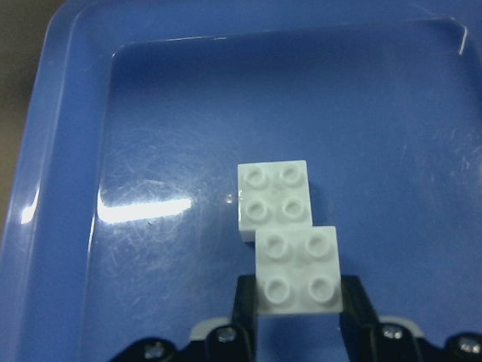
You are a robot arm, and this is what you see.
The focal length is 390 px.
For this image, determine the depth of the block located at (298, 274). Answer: Approximately 14.6 centimetres.
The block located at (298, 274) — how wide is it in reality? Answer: Approximately 3.1 centimetres.
